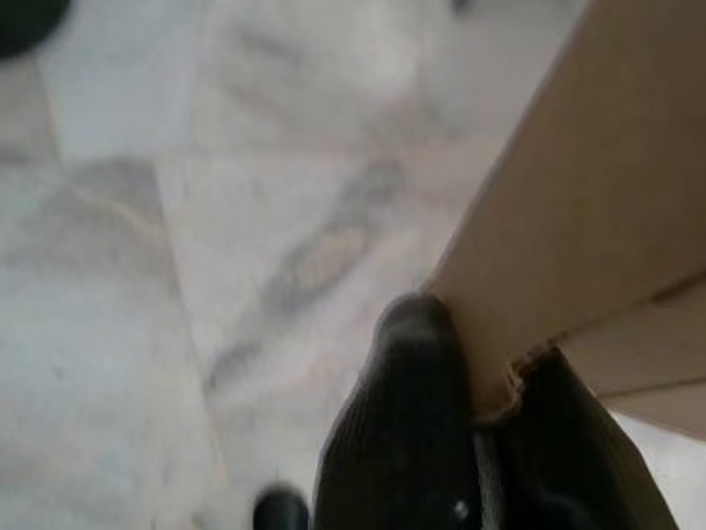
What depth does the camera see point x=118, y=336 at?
713 millimeters
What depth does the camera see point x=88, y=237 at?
756 millimeters
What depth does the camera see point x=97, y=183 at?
785 millimeters
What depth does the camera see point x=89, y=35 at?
878 millimeters
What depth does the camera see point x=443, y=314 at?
81 millimeters
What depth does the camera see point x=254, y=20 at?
848 millimeters
